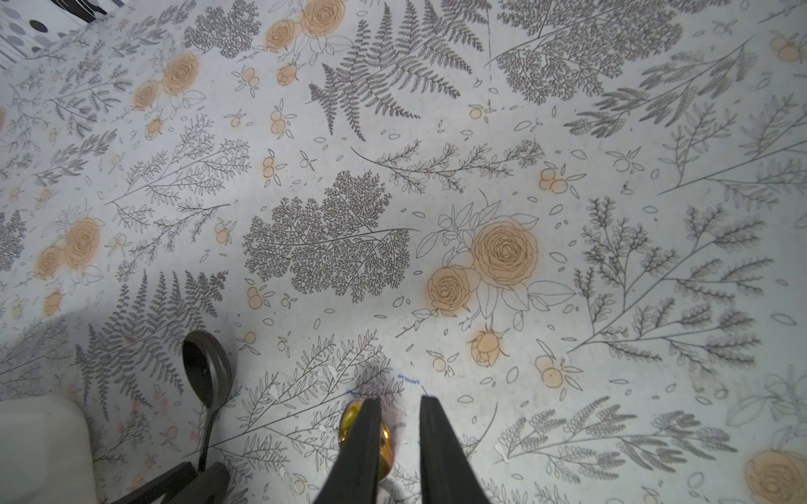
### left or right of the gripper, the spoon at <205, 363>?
Left, no doubt.

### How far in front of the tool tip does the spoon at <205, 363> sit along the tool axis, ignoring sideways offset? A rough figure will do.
I'd say 3 in.

